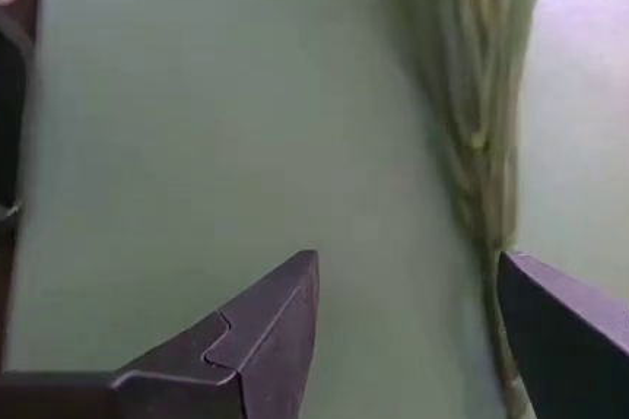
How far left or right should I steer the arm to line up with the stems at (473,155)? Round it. 2 centimetres to the right
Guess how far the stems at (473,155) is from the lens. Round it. around 14 centimetres
